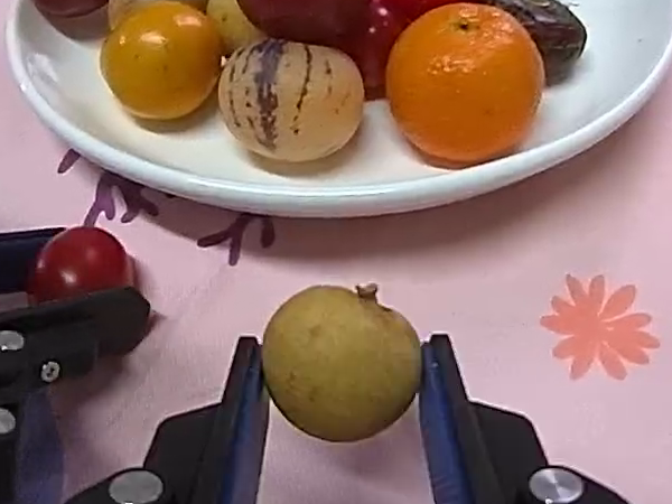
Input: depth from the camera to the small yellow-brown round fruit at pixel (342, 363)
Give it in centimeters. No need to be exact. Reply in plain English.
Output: The small yellow-brown round fruit at pixel (342, 363) is at a depth of 11 centimeters.
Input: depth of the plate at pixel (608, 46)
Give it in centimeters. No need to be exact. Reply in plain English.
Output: The plate at pixel (608, 46) is at a depth of 24 centimeters.
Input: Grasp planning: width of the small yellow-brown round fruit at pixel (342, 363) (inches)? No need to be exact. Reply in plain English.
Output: The small yellow-brown round fruit at pixel (342, 363) is approximately 1 inch in width.
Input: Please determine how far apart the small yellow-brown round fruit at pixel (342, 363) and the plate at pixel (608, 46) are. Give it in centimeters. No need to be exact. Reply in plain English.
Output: The 3D distance between the small yellow-brown round fruit at pixel (342, 363) and the plate at pixel (608, 46) comes to 18 centimeters.
